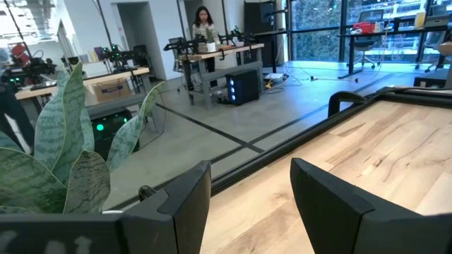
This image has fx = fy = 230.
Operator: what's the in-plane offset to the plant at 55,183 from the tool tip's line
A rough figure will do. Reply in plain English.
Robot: Shift 14 centimeters left and 4 centimeters down.
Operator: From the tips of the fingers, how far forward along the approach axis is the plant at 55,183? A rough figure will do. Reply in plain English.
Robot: Approximately 5 centimeters.
